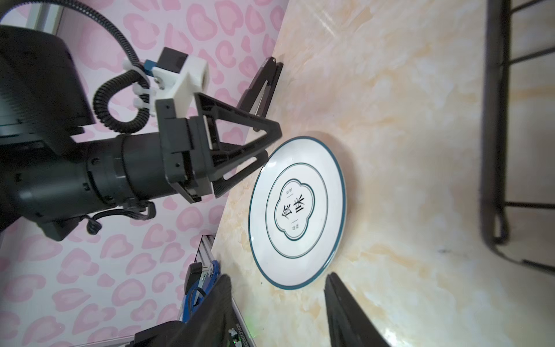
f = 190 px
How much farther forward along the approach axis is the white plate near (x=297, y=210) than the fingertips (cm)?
17.5 cm from the fingertips.

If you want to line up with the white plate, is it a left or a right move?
Pretty sure it's right.

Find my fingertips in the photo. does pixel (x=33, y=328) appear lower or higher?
Pixel (x=33, y=328) is lower in the photo.

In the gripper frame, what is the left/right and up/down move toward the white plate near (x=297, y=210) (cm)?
It's 3.6 cm right and 8.8 cm down.

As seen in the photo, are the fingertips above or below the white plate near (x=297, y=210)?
In the photo, the fingertips are below the white plate near (x=297, y=210).

